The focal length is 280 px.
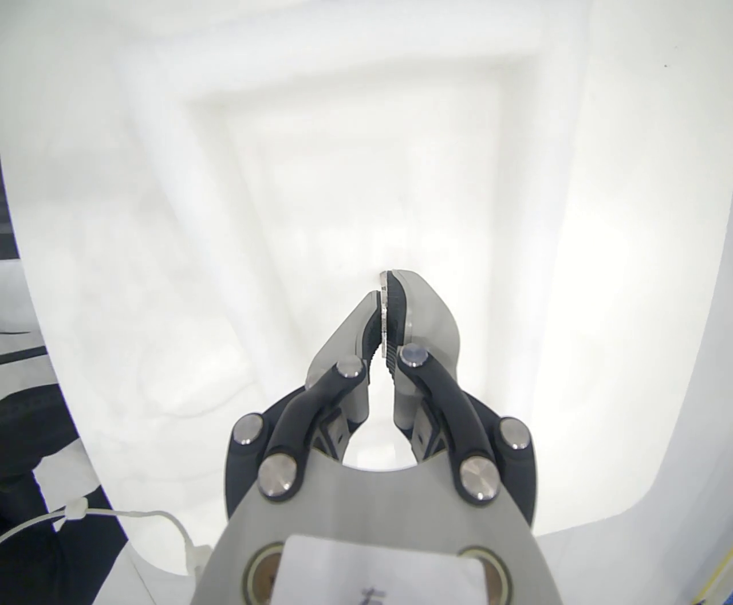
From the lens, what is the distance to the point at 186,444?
0.225 metres

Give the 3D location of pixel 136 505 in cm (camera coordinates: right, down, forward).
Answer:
(-23.0, 20.6, 22.9)

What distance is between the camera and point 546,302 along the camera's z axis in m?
0.228

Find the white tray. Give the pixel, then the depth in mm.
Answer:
(171, 143), 172 mm

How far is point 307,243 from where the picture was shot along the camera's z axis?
0.197 metres

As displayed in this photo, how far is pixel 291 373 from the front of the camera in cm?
22.2

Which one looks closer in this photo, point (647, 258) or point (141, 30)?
point (141, 30)

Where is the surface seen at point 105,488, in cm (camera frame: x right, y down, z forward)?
(-25.2, 18.5, 22.0)

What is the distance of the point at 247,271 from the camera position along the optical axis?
19.8 centimetres

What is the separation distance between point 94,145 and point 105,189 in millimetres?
30

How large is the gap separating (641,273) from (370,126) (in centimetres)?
25.8

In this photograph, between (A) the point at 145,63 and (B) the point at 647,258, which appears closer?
(A) the point at 145,63

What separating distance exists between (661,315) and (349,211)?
0.986 ft

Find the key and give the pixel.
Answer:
[384, 315]

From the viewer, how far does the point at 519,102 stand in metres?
0.188

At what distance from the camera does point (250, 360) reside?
0.704 feet

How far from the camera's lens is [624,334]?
24.7 centimetres

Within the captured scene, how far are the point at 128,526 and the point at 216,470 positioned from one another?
0.399 ft
